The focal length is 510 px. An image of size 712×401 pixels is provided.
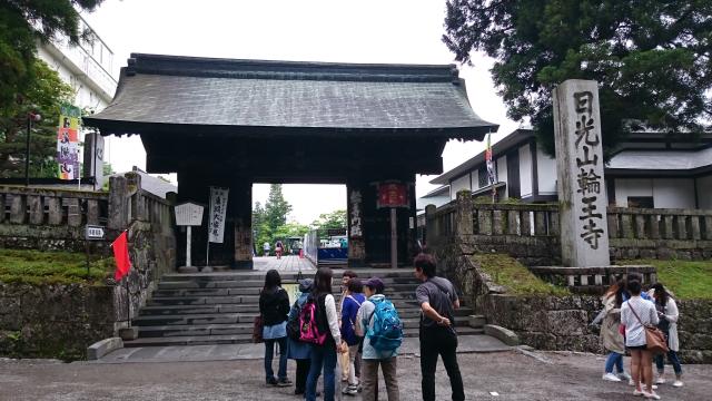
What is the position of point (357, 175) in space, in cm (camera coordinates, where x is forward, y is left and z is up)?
(1636, -5, 80)

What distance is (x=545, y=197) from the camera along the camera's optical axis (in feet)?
75.4

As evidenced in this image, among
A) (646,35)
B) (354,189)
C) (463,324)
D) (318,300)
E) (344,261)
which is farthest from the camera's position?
(344,261)

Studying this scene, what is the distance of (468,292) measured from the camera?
11.9 m

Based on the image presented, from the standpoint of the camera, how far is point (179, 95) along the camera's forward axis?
1650 centimetres

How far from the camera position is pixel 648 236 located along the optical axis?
13.7 meters

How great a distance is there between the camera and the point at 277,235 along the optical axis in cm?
5778

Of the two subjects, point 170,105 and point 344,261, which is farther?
point 344,261

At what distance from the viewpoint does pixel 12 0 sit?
10781mm

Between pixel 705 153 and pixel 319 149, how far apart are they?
715 inches

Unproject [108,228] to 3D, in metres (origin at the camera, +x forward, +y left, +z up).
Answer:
(11.16, 5.40, -0.62)

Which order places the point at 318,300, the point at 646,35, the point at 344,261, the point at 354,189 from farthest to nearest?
the point at 344,261 → the point at 354,189 → the point at 646,35 → the point at 318,300

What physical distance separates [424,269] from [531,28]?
1231cm

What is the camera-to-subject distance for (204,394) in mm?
6602

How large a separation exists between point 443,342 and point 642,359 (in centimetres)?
329

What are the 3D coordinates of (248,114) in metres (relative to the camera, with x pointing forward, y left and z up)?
(15.09, 3.16, 2.54)

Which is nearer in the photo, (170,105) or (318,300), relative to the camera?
(318,300)

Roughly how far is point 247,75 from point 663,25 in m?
13.1

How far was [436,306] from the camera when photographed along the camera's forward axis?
5.38 meters

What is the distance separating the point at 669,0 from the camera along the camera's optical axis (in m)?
13.4

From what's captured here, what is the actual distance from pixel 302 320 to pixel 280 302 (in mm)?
1394

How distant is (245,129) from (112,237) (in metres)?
4.42

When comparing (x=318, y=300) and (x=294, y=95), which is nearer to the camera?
(x=318, y=300)
